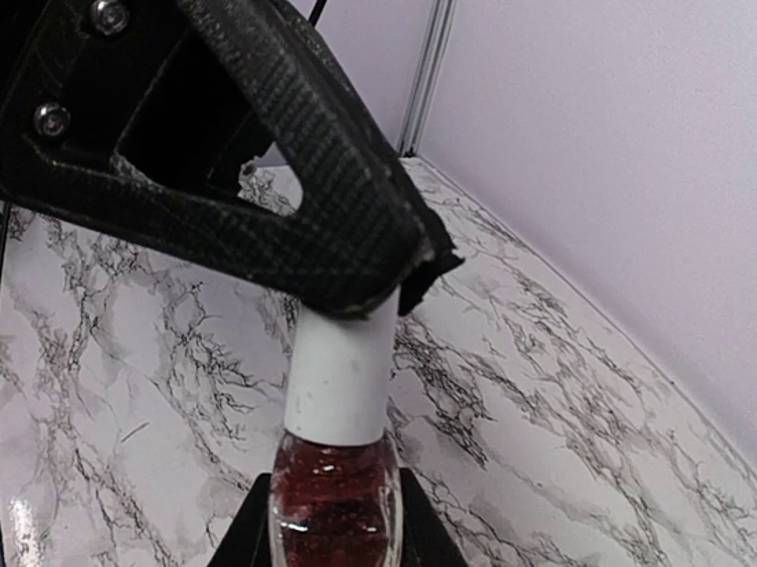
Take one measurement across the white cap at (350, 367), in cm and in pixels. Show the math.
Real size ≈ 1.4 cm
Endpoints: (292, 361), (389, 371)
Apparent size = √((389 − 292)² + (371 − 361)²) = 98 px
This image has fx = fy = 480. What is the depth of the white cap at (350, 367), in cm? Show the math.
Distance from the camera = focal length × real size ÷ apparent size = 480 × 1.4 ÷ 98 = 6.9 cm
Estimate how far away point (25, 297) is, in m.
0.429
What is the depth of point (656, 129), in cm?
50.3
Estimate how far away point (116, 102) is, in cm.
8.0
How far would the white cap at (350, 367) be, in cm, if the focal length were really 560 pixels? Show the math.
Distance from the camera = focal length × real size ÷ apparent size = 560 × 1.4 ÷ 98 = 8.0 cm
